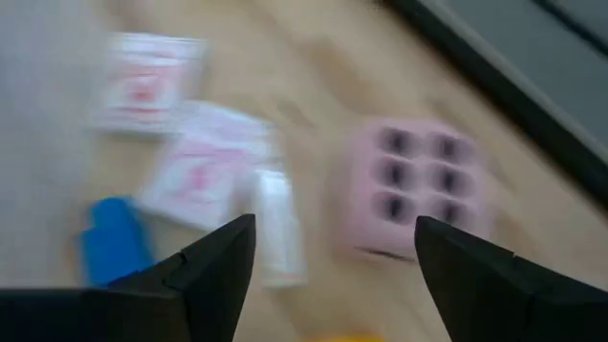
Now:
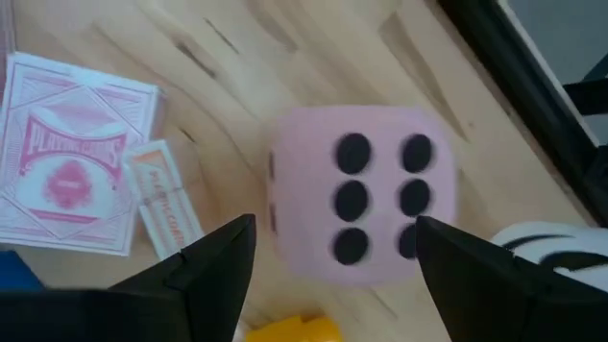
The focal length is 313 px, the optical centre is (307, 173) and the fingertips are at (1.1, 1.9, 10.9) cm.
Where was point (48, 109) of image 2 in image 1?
[204, 131]
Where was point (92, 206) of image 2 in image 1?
[212, 192]
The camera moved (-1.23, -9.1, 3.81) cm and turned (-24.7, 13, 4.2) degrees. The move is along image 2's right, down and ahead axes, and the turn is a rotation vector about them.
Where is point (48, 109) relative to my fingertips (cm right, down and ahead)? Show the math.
Match in image 1: (204, 131)
Lens distortion: small
Corrected for the turn = (204, 131) rotated by (24.7, -13, -4.2) degrees = (78, -28)
Disparity in y = -28 - 109 = -137 px
Pixels from centre = -28 - 173 = -201 px
Depth = (focal length * move down - pixels from centre * move ahead) / disparity = (313 * (-9.1) - (-201) * 3.81) / (-137) = (-2848.3 - (-765.81)) / (-137) = -2082.49 / (-137) = 15.2 cm
Right of the camera: about -12.7 cm
Down from the camera: about -3.2 cm
From the fingertips = (right, down, depth) - fingertips = (-12.7, -3.2, 15.2) - (1.1, 1.9, 10.9) = (-13.8, -5.1, 4.3) cm
Is that point where the fingertips would close? no
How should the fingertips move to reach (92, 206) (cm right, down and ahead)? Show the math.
Match in image 1: (212, 192)
Lens distortion: small
Corrected for the turn = (212, 192) rotated by (24.7, -13, -4.2) degrees = (112, 57)
Disparity in y = 57 - 206 = -149 px
Pixels from centre = 57 - 173 = -116 px
Depth = (focal length * move down - pixels from centre * move ahead) / disparity = (313 * (-9.1) - (-116) * 3.81) / (-149) = (-2848.3 - (-441.96)) / (-149) = -2406.34 / (-149) = 16.1 cm
Right of the camera: about -11.2 cm
Down from the camera: about 1.7 cm
From the fingertips = (right, down, depth) - fingertips = (-11.2, 1.7, 16.1) - (1.1, 1.9, 10.9) = (-12.3, -0.2, 5.2) cm
Is that point where the fingertips would close? no
